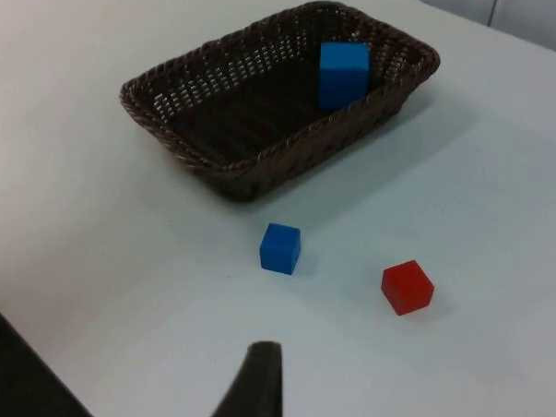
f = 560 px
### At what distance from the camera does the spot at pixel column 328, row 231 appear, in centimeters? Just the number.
51.1

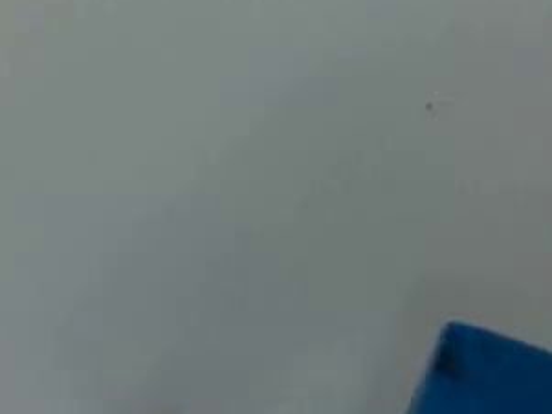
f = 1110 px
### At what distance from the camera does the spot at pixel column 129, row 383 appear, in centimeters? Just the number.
16.4

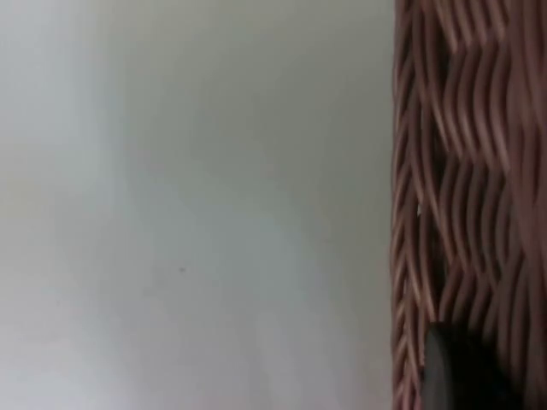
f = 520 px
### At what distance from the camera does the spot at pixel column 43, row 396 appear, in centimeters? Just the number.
16.3

